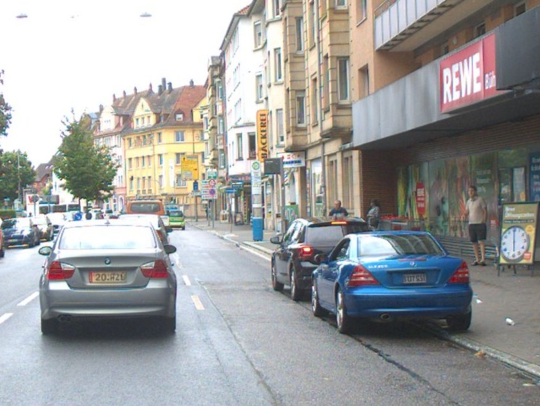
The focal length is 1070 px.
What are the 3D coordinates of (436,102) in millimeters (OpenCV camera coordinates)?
(3711, -2147, 24507)

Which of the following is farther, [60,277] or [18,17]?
[18,17]

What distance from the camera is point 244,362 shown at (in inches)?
431

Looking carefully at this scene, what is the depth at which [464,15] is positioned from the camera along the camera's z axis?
28319 millimetres

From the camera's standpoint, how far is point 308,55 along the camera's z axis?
49169mm

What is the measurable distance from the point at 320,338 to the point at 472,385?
3494 millimetres

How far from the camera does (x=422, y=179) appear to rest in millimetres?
33863

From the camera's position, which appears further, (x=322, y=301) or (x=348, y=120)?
(x=348, y=120)

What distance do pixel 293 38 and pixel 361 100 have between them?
18.0 metres

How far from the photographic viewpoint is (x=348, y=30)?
39.0 metres

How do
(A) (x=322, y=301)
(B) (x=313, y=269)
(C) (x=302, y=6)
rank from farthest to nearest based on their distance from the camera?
(C) (x=302, y=6), (B) (x=313, y=269), (A) (x=322, y=301)

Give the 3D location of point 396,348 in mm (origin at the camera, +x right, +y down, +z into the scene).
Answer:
(1532, 1684, 13223)

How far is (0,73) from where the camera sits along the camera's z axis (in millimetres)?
65509

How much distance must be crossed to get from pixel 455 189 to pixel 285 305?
1339 centimetres

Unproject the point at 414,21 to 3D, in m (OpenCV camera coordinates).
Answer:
(3.83, -4.61, 29.16)

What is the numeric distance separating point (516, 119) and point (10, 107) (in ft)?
153

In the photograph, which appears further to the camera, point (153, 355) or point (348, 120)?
point (348, 120)

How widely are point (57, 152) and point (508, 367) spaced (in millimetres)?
49143

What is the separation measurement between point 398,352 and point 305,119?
126 ft

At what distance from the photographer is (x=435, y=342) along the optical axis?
532 inches

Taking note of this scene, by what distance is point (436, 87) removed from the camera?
80.1 ft

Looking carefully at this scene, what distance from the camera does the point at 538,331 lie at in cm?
1352

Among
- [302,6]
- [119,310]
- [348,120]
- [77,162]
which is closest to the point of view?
[119,310]
